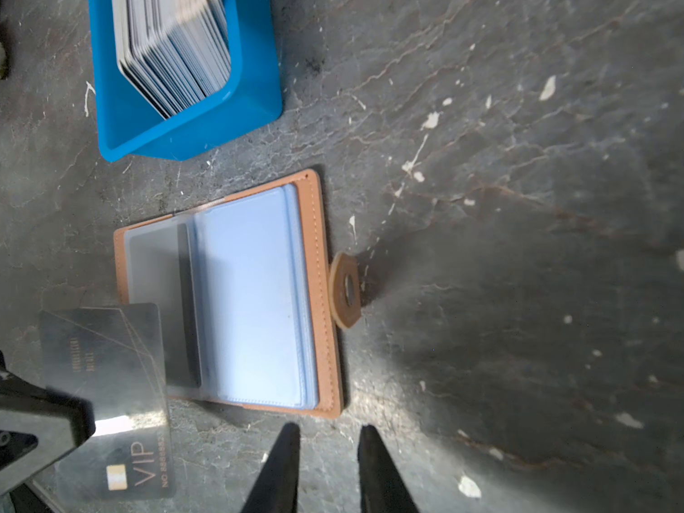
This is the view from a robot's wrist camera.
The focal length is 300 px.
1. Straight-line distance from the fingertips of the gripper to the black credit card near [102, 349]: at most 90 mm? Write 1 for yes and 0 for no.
0
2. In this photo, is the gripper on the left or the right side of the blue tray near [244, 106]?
right
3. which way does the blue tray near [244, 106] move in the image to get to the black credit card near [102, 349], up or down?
down
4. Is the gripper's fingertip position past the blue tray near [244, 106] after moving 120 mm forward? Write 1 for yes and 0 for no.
1
